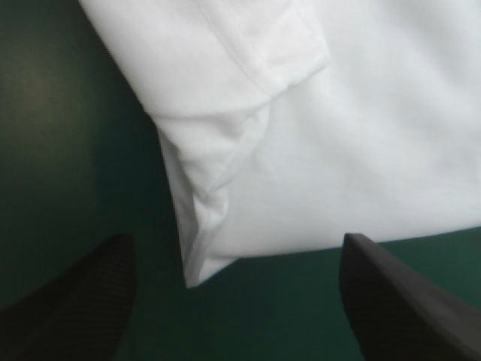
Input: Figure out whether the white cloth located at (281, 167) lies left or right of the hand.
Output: right
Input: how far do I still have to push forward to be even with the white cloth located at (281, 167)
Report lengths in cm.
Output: 2.6 centimeters
